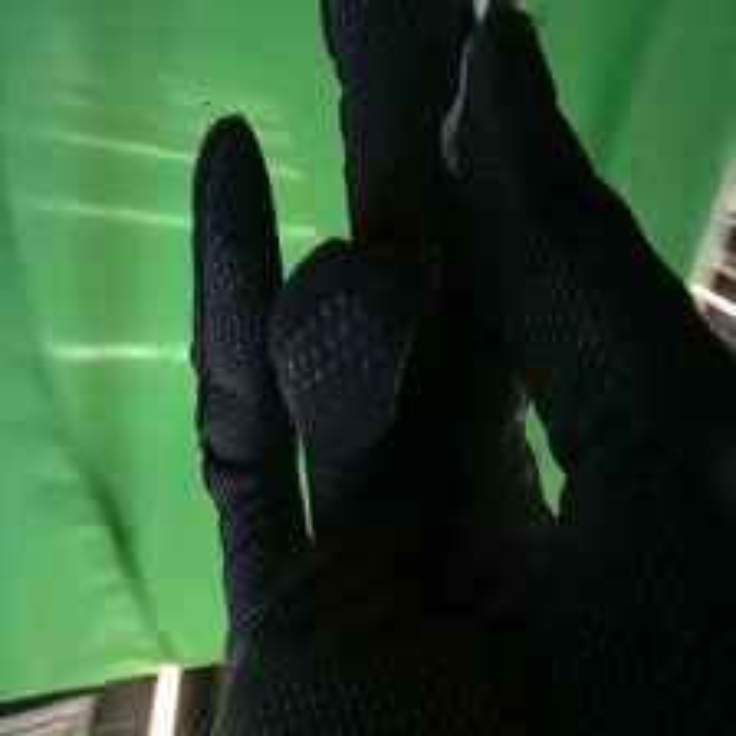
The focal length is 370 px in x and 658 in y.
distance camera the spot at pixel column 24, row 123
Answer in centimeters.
56.3cm
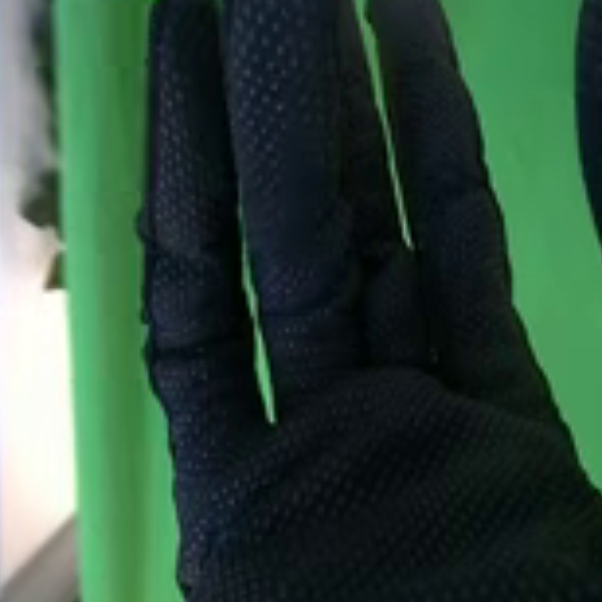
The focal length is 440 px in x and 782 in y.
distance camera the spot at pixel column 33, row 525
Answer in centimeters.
308.2cm
